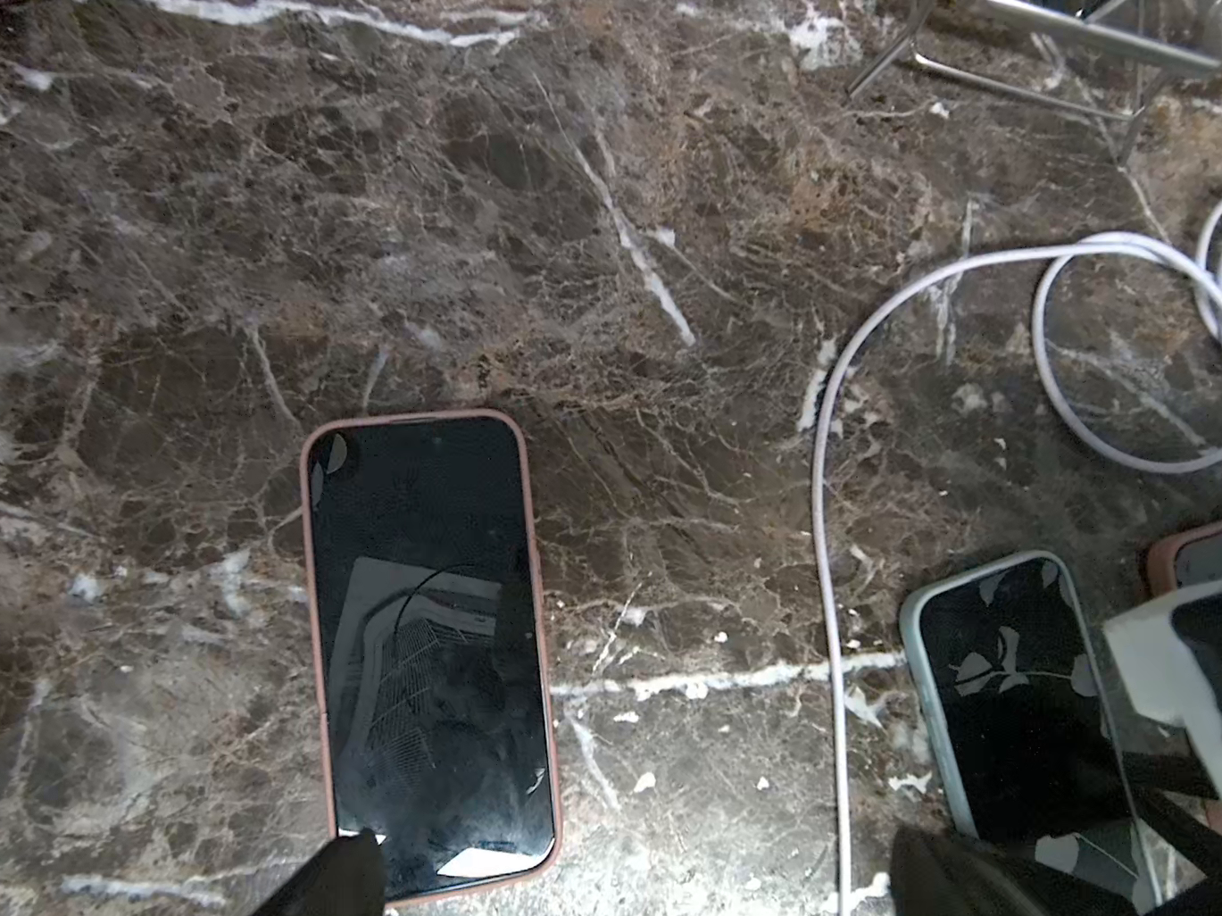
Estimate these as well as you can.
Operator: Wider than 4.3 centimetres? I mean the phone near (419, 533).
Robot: yes
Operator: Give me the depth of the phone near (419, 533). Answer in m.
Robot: 0.203 metres
